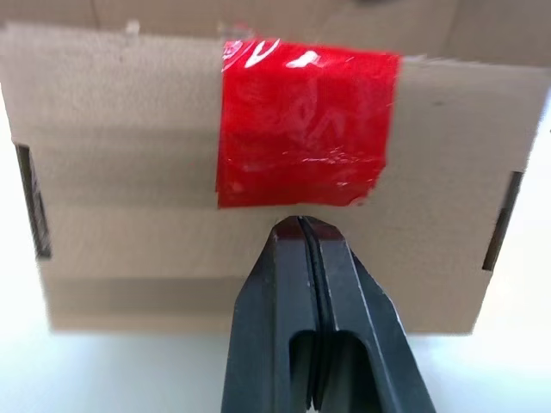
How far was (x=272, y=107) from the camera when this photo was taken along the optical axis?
84mm

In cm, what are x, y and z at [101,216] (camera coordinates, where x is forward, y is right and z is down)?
(9.2, -4.7, 0.3)

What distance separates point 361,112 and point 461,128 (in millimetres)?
30

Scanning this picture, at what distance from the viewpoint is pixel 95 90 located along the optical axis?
0.081 metres

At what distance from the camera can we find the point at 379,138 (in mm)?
91

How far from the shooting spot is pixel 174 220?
3.71 inches

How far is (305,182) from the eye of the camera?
0.093 metres

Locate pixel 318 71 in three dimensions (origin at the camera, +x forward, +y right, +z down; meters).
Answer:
(0.083, 0.011, -0.033)

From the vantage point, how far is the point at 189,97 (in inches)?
3.27

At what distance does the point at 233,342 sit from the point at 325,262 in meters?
0.024

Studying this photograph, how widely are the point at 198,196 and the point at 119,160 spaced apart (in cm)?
2.2

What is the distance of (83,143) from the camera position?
8.5 cm

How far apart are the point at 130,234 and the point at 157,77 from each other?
4.3 cm

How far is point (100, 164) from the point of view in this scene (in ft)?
0.285

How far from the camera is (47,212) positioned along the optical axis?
9.0cm

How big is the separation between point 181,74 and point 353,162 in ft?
0.162

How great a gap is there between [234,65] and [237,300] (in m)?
0.054

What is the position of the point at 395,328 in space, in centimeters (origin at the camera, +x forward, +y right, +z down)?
(6.3, 2.2, 2.3)
